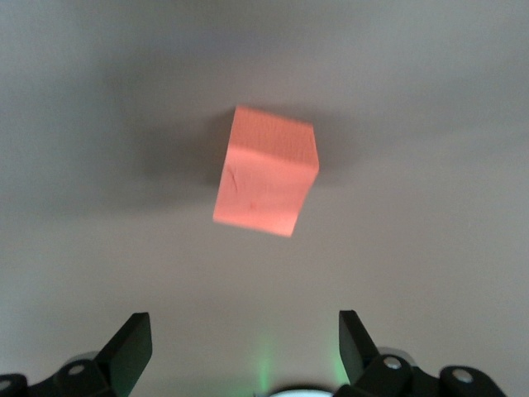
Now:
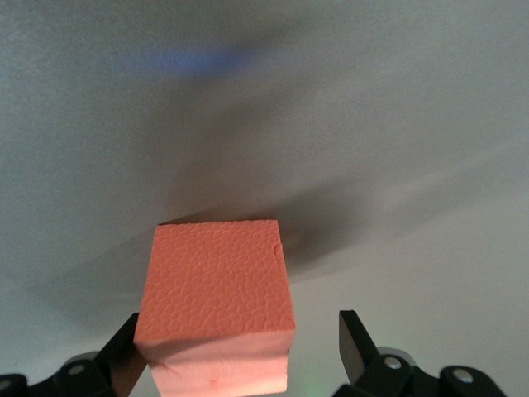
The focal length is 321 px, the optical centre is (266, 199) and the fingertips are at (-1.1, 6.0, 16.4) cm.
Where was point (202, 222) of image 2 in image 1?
[266, 111]
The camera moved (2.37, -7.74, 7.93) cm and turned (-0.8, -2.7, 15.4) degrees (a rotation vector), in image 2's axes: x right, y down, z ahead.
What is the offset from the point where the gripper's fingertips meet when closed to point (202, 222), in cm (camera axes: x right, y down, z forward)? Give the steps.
Match in image 1: (266, 111)
Lens distortion: small
Corrected for the turn = (266, 111) rotated by (0.8, 2.7, -15.4) degrees = (257, 107)
Parallax in y = 107 - 222 = -115 px
Pixels from centre = 107 - 199 = -92 px
Depth = (focal length × move down - pixels from centre × move ahead) / parallax = (321 × (-7.74) - (-92) × 7.93) / (-115) = (-2484.54 - (-729.56)) / (-115) = -1754.98 / (-115) = 15.3 cm
Right of the camera = (x - centre x) × depth / focal length = (202 - 266) × 15.3 / 321 = -3.1 cm
Down from the camera = (y - centre y) × depth / focal length = (222 - 199) × 15.3 / 321 = 1.1 cm
From the fingertips = (right, down, depth) - fingertips = (-3.1, 1.1, 15.3) - (-1.1, 6.0, 16.4) = (-2.0, -4.9, -1.1) cm
If I closed now, would that point be between the fingertips? no
